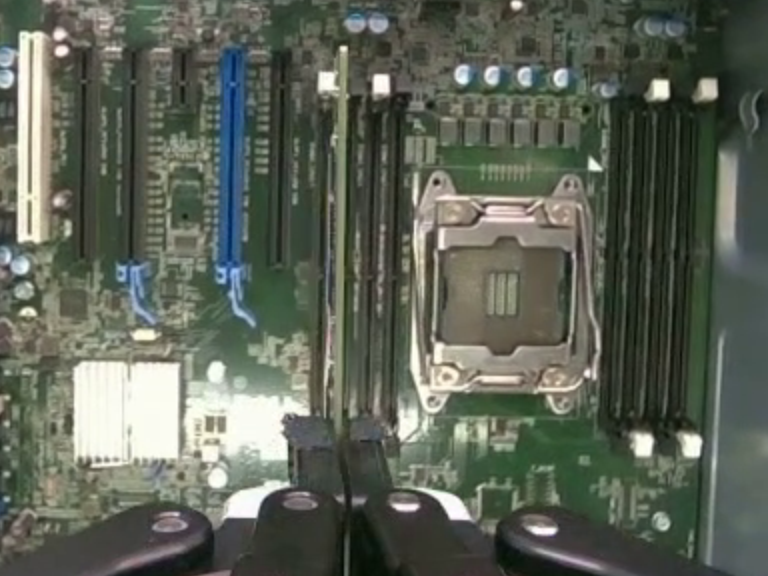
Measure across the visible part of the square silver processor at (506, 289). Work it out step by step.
Physical size ≈ 8.3 cm
Edges: (506, 197), (506, 393)
Size in pixels = 393 - 197 = 196 px
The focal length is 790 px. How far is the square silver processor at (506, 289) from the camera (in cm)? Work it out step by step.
Depth = focal length * physical size / size in pixels = 790 * 8.3 / 196 = 33.5 cm
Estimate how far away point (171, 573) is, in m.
0.09
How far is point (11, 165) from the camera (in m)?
0.33
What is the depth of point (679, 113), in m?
0.33
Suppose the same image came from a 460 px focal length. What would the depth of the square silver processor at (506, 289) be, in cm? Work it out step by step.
Depth = focal length * physical size / size in pixels = 460 * 8.3 / 196 = 19.5 cm
